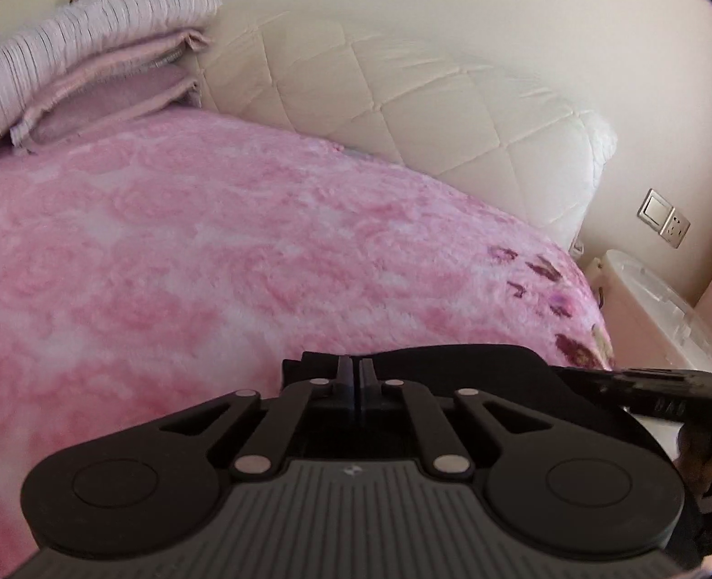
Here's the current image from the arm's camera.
[request] Which is farther from the spot the photo was taken from, the spot at pixel x=464, y=208 or the spot at pixel x=61, y=246?
[reply] spot at pixel x=464, y=208
[request] What is the distance between the camera and the spot at pixel x=124, y=287? Report lengths in millimetres. Number only.
[reply] 207
[request] Of the two, the bed located at x=268, y=250 and the cream quilted headboard located at x=427, y=109, which is closest to the camera?
[reply] bed
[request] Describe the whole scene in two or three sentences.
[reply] A bed with a pink floral cover stands against a pale wall, with a cream padded headboard and a stack of pillows at the upper left. A light switch and a socket are on the wall at the right, above a pale plastic container. A dark gripper fills the bottom of the view, with a black item at its jaws.
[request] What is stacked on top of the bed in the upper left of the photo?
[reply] Pillows are stacked on the bed there.
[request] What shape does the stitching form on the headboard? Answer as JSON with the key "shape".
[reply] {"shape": "diamond"}
